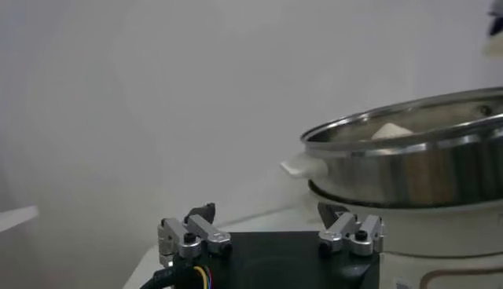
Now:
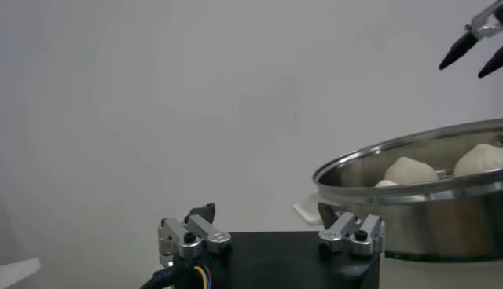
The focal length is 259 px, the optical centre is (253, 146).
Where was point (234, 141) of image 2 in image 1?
[227, 106]
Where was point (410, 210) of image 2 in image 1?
[387, 161]
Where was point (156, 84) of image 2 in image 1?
[150, 43]
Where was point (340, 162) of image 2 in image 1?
[329, 127]
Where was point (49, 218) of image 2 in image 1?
[43, 174]
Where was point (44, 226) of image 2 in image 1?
[38, 182]
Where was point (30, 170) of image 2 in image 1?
[21, 125]
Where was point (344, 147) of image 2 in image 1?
[335, 116]
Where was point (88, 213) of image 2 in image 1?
[82, 170]
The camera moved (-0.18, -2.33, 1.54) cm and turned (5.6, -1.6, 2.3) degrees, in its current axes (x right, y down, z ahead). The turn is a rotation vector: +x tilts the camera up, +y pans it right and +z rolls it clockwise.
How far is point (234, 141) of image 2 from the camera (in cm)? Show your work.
Match in image 1: (227, 106)
Lens distortion: small
With the camera's turn undone = (227, 106) rotated by (-5.6, 1.6, -2.3) degrees = (233, 133)
Disparity in y = 133 - 141 = -8 px, too small to triangulate
Depth ≈ 64.7 cm
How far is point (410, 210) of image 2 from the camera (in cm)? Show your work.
Match in image 1: (387, 161)
Lens distortion: small
With the camera's turn undone = (387, 161) rotated by (-5.6, 1.6, -2.3) degrees = (399, 181)
Disparity in y = 181 - 210 = -29 px
Pixels from centre = 181 - 146 = 35 px
Depth = (focal length × move down - pixels from centre × move ahead) / disparity = (259 × (-2.33) - 35 × 1.54) / (-29) = (-603.47 - 53.9) / (-29) = -657.37 / (-29) = 22.7 cm
